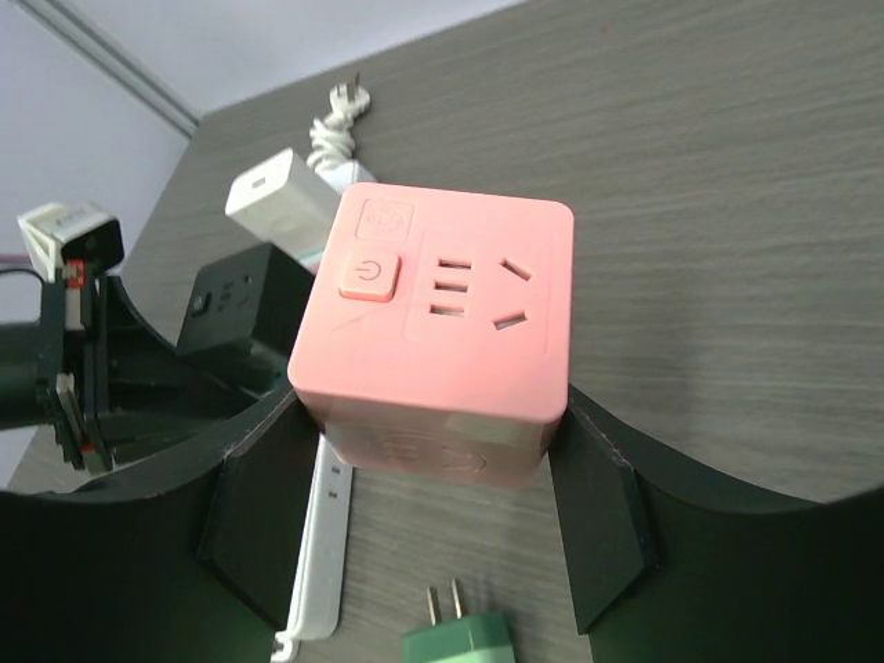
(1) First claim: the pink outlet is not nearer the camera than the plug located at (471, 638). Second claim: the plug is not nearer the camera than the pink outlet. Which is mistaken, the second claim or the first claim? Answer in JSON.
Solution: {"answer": "the first claim"}
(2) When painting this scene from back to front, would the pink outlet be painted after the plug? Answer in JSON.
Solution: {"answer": "yes"}
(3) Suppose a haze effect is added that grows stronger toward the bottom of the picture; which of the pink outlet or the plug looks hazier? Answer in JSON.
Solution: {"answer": "the plug"}
